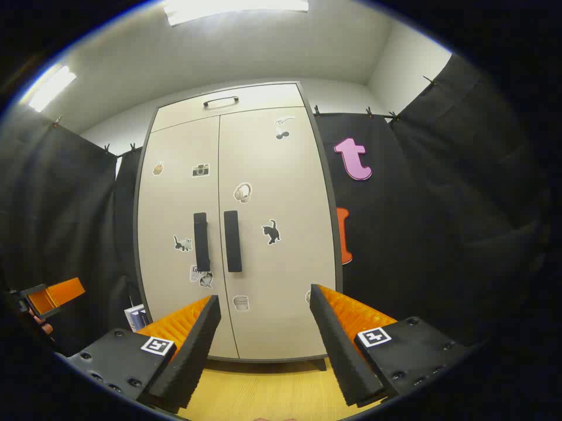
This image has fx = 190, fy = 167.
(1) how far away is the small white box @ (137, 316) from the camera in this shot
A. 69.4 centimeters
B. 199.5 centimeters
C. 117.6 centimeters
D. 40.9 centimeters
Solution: D
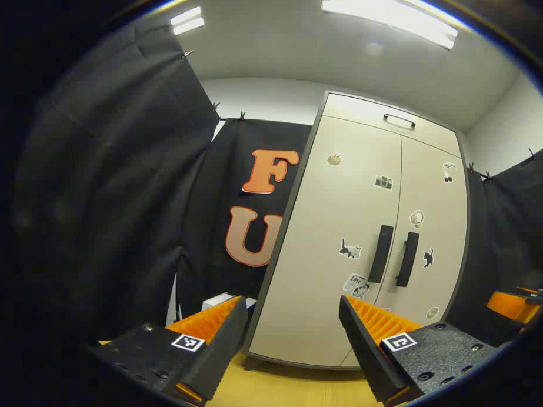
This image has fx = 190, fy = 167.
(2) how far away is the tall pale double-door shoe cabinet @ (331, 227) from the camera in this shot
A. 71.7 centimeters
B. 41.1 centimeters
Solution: B
